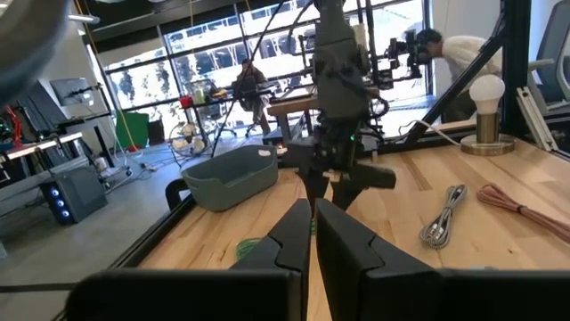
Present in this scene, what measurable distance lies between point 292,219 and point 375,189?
496 mm

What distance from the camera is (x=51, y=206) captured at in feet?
9.561

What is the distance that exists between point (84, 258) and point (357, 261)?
2.895 m

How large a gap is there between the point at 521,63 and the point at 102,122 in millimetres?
4305

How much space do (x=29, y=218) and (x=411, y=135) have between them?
14.585 feet

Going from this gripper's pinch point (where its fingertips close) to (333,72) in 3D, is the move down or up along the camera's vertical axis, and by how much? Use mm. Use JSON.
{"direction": "up", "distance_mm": 130}

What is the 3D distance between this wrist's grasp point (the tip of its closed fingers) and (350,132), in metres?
0.284

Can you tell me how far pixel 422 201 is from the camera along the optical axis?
1.559 feet

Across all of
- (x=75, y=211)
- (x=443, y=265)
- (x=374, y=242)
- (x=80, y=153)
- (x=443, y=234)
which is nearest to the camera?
(x=374, y=242)

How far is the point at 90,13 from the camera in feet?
14.365

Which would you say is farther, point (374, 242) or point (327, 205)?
point (327, 205)

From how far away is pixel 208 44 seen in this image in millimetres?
4414

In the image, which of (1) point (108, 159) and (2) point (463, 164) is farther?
(1) point (108, 159)

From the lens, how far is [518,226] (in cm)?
37.1

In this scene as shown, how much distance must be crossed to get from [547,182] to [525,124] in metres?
0.233

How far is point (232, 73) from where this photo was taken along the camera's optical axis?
4485 mm

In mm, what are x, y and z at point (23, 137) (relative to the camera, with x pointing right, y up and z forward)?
(-2670, 260, 2892)

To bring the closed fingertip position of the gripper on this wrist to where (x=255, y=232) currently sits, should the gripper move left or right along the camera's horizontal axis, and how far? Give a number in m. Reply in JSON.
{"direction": "left", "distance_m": 0.065}

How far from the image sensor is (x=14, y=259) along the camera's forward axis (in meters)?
2.549

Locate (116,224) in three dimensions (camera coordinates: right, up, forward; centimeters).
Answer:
(-166.9, -59.3, 279.8)

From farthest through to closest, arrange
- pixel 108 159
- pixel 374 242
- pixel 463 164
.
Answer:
pixel 108 159 → pixel 463 164 → pixel 374 242

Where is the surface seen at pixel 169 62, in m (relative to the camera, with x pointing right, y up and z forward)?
(-1.833, 1.571, 4.485)

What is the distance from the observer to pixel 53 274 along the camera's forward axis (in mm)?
2178

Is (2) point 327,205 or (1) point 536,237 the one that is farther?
(1) point 536,237

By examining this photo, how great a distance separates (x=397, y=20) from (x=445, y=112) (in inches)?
161.85

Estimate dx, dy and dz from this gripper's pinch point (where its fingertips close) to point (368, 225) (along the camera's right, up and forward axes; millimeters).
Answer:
(116, -76, 337)

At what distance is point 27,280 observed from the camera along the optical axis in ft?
7.178
